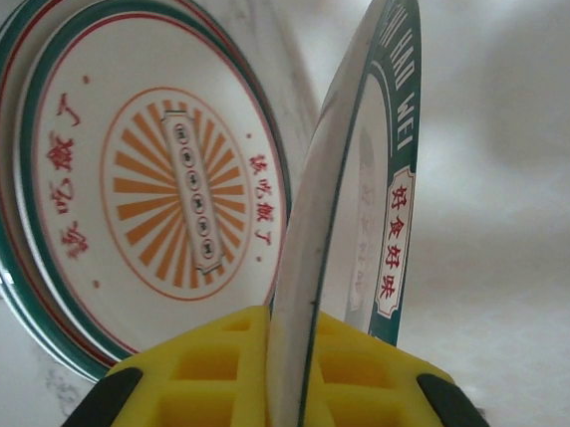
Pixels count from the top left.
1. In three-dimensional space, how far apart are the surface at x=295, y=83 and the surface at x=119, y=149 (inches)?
About 10.4 in.
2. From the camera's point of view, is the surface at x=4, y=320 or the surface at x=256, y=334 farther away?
The surface at x=4, y=320.
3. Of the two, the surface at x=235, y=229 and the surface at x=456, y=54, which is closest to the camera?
The surface at x=235, y=229.
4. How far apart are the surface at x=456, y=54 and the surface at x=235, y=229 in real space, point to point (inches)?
About 10.0 in.
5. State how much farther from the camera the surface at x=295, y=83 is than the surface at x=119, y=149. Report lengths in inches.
About 9.0 in.
